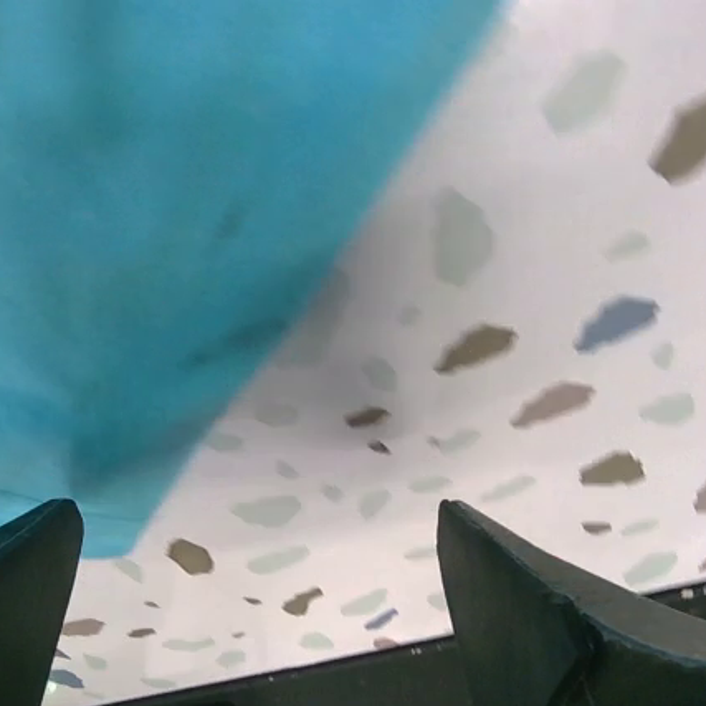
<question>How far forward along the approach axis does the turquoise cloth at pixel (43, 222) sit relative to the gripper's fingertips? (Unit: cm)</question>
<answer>2.4 cm</answer>
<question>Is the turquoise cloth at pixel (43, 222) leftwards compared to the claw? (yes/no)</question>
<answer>Yes</answer>
